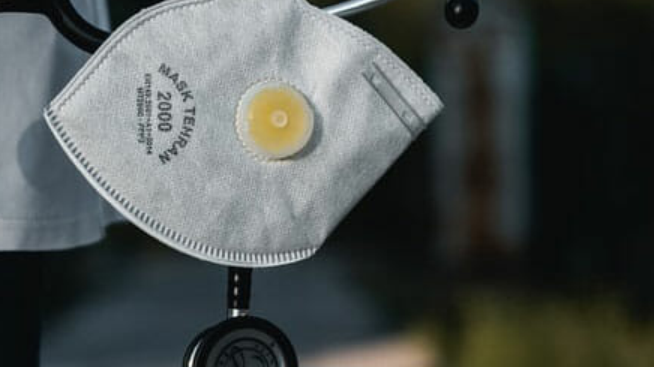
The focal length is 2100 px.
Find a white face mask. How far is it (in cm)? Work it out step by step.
Pixel: (240, 116)
Edge pixels: (54, 134), (435, 98)
Size in pixels = √((435 − 54)² + (134 − 98)²) = 383 px
Real size ≈ 15.0 cm
Distance = focal length × real size / size in pixels = 2100 × 15.0 / 383 = 82.2 cm
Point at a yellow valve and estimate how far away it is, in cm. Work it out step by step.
Pixel: (275, 120)
Edge pixels: (252, 86), (296, 152)
Size in pixels = √((296 − 252)² + (152 − 86)²) = 79 px
Real size ≈ 3.1 cm
Distance = focal length × real size / size in pixels = 2100 × 3.1 / 79 = 82.4 cm
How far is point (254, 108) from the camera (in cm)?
82.2
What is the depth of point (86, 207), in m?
1.00
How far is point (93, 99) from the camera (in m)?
0.81
